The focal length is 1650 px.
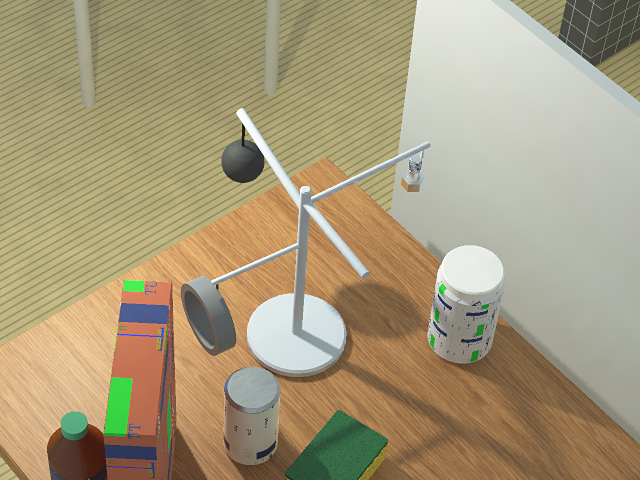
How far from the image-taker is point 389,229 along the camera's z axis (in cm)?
225.1

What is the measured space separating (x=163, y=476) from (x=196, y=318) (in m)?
0.245

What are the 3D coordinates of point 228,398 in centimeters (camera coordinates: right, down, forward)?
(-10.6, 18.4, 191.7)

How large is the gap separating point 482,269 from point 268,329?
29.1cm

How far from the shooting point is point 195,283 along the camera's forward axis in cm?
195.6

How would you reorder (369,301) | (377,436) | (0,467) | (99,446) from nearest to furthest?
(99,446)
(377,436)
(369,301)
(0,467)

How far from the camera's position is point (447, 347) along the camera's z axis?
2.088 metres

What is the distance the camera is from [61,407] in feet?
6.693

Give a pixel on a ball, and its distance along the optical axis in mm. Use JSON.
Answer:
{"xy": [242, 161], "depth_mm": 2017}

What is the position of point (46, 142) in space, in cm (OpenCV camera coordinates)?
(-55.5, -19.8, 334.8)

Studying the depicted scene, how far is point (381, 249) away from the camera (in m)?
2.228

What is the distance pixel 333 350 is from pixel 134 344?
16.01 inches

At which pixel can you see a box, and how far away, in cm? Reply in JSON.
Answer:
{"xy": [142, 386], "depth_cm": 172.1}

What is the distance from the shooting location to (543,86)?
2120 millimetres

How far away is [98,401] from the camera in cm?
204.8

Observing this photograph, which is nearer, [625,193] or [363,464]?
[363,464]

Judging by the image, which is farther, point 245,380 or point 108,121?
point 108,121

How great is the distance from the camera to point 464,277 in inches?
79.32

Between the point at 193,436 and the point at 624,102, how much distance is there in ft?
2.188
